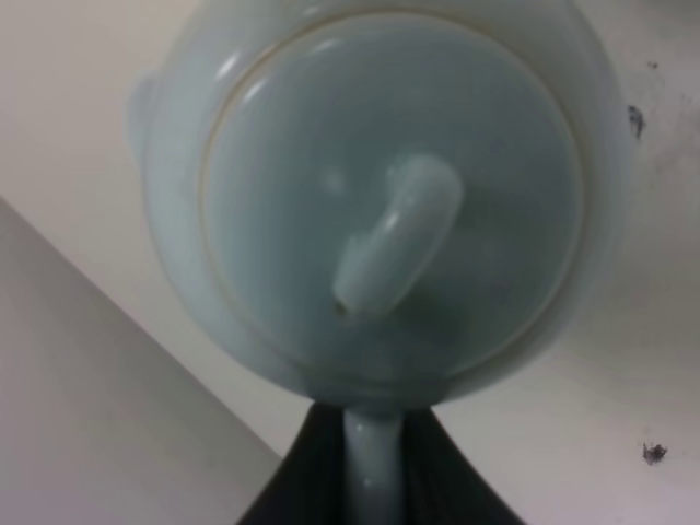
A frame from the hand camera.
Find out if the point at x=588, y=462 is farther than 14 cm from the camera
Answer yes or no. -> yes
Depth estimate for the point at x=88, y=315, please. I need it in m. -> 0.374 m
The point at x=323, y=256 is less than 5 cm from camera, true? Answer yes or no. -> no
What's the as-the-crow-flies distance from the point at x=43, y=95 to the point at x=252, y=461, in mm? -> 219 mm
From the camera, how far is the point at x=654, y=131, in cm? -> 16.0 cm
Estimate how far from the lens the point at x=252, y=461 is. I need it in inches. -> 14.9 in
